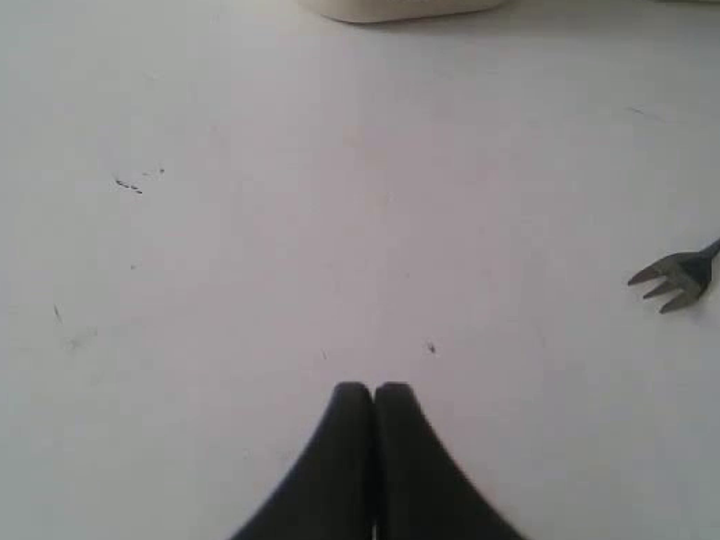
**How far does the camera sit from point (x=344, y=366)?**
0.245 m

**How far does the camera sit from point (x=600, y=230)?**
0.308 m

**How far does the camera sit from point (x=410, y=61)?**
0.384 m

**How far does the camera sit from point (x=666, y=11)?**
0.446 m

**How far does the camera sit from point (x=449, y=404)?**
0.239 m

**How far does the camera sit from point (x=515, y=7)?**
0.434 m

